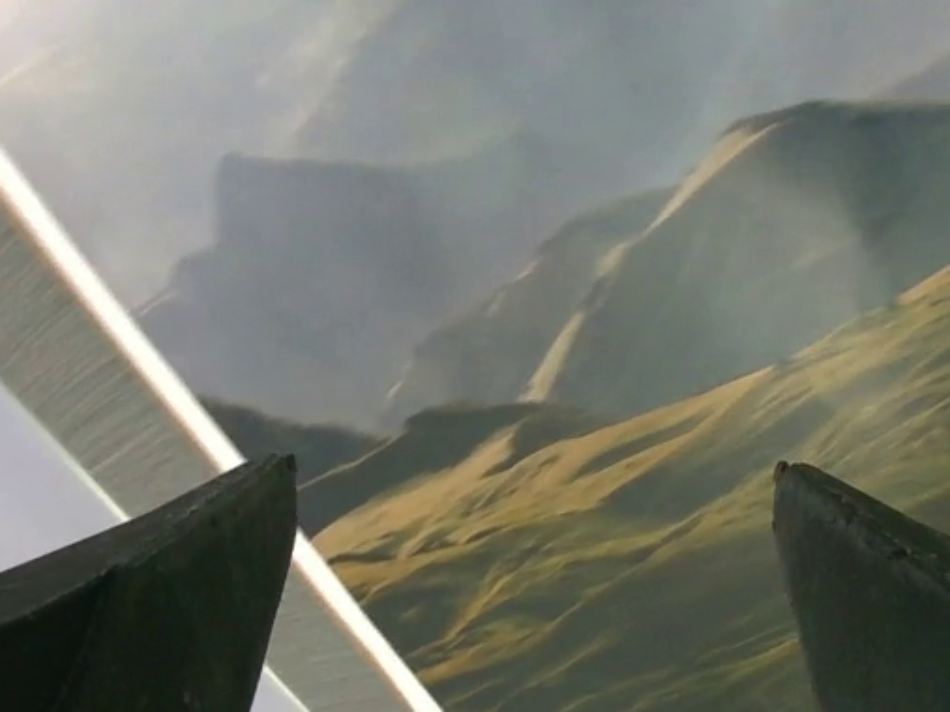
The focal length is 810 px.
How deep is the printed hillside at [561, 572] relative to the fingertips, in the gripper's pointing direction? Roughly is fine.
5 cm
